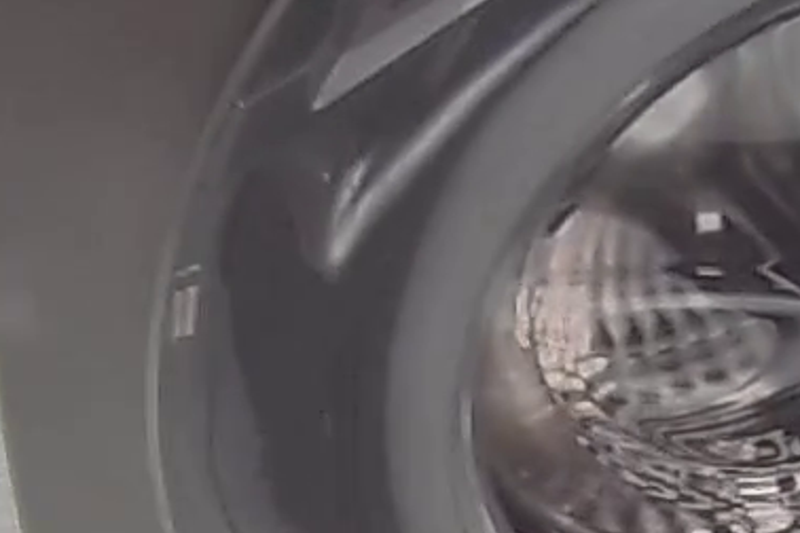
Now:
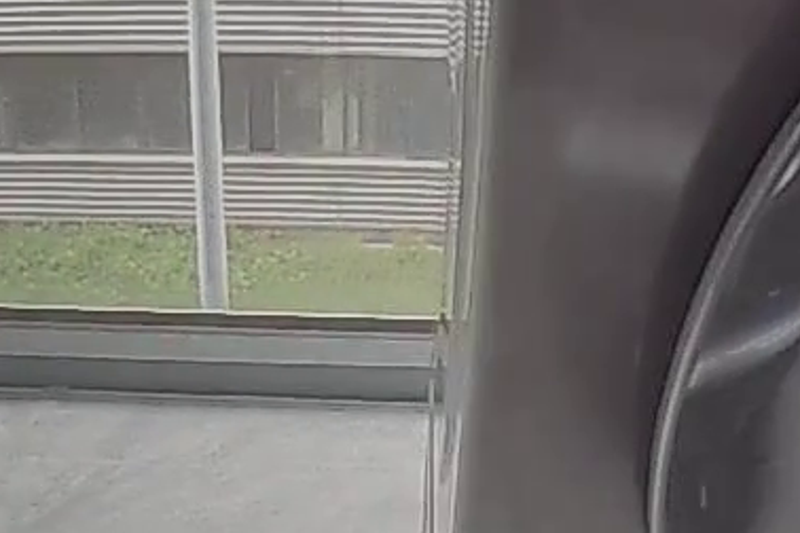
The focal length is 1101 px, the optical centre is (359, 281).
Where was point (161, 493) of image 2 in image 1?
out of view
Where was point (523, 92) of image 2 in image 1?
out of view
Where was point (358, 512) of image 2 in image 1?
hidden
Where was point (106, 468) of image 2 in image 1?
out of view
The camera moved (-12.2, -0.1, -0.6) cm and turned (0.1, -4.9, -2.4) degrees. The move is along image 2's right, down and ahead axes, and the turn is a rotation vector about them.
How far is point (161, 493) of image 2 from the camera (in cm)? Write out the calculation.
Match in image 1: out of view, so can't triangulate
Estimated depth ≈ 103.1 cm
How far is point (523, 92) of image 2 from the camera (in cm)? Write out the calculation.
Match in image 1: out of view, so can't triangulate
Estimated depth ≈ 30.8 cm
